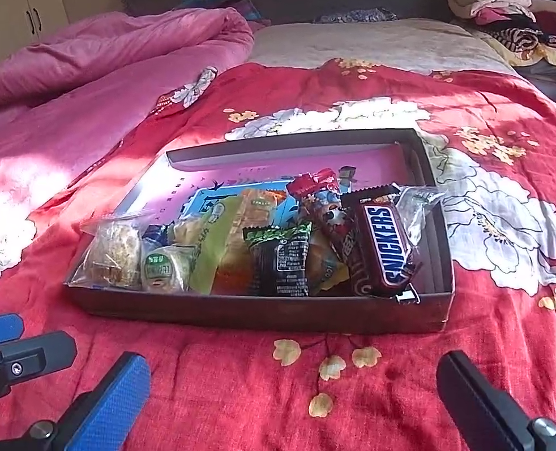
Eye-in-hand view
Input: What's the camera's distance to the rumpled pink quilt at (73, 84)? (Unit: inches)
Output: 28.3 inches
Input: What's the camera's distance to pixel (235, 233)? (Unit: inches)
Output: 10.2 inches
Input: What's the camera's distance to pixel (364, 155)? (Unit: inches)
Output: 14.3 inches
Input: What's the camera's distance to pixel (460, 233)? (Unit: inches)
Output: 10.0 inches
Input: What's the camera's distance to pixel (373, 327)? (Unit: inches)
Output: 8.2 inches
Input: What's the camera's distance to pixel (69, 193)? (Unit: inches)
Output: 18.1 inches
